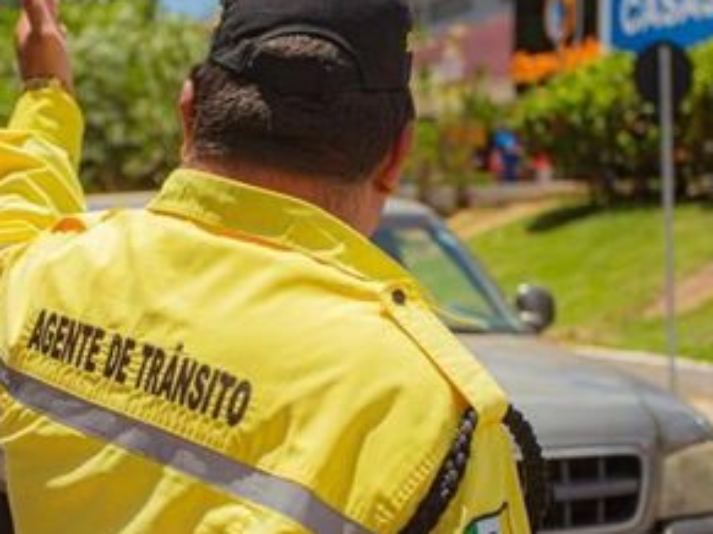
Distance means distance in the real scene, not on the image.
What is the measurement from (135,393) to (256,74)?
354 millimetres

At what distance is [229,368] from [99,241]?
0.30 meters

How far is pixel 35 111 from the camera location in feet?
7.59

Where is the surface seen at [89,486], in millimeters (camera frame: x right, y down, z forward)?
(-276, 227, 1655)

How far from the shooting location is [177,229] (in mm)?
1694

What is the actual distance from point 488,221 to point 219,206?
26.7m

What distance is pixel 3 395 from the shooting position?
184 cm

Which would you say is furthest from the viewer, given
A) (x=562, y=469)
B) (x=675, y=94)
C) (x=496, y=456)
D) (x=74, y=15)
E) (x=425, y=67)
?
(x=74, y=15)

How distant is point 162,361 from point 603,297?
17732mm

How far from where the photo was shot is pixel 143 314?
5.44 ft

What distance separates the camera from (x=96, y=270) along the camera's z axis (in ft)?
5.69

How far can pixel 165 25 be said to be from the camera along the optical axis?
1403 inches

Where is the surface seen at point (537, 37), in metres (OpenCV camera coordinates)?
(4.33, -5.49, 40.13)

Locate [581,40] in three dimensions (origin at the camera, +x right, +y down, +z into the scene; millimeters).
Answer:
(5078, -5117, 37908)

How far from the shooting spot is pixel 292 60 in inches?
66.0

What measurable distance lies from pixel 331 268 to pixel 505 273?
20991 mm

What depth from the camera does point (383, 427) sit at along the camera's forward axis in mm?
1489

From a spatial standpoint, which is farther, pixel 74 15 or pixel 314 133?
pixel 74 15

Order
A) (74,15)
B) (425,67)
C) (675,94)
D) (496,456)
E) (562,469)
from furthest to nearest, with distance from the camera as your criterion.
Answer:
(74,15) → (425,67) → (675,94) → (562,469) → (496,456)

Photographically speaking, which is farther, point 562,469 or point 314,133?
point 562,469

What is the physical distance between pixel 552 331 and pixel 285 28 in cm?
1687

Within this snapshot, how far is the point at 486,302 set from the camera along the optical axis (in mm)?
7159

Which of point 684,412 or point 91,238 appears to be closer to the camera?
point 91,238
